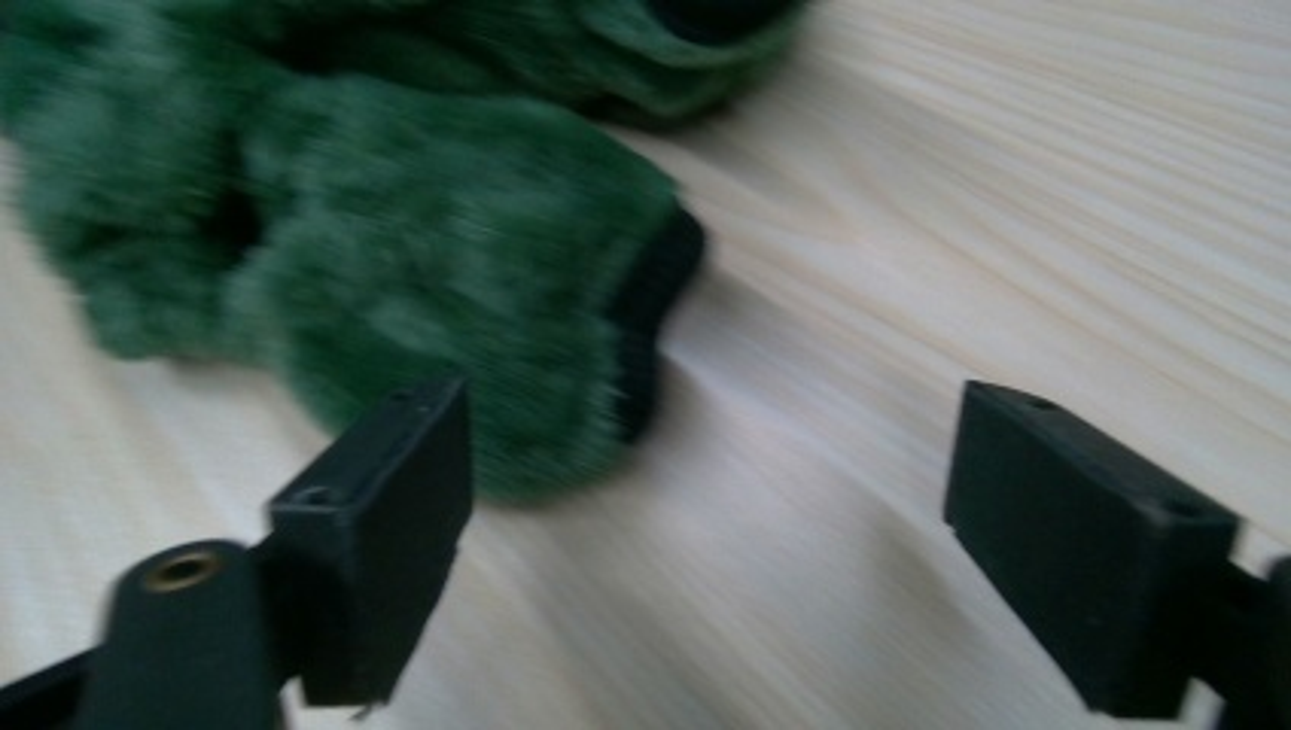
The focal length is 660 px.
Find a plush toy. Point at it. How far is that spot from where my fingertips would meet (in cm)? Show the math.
Where the fingertips would meet: pixel (697, 403), depth ≈ 11.2 cm
Plush toy: pixel (333, 202), depth ≈ 11.2 cm
Forward = object depth - fingertip depth = 11.2 - 11.2 = 0.0 cm
Right of the fingertips ≈ -6.2 cm
Down from the fingertips ≈ -3.4 cm
Total distance = √(forward² + right² + down²) = √(0.0² + (-6.2)² + (-3.4)²) = 7.1 cm
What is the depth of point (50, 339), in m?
0.15
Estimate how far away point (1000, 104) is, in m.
0.17
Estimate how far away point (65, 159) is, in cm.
12.2
